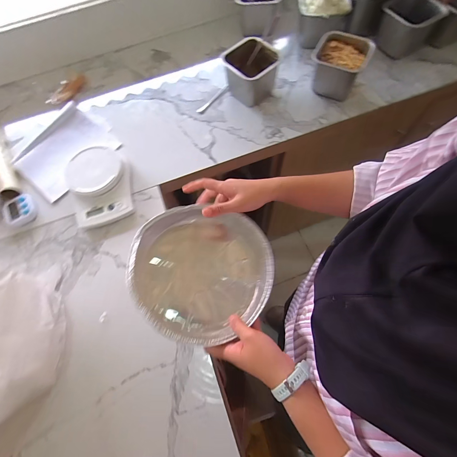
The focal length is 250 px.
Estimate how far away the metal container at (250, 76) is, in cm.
64.0
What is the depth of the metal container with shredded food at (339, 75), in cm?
62.4
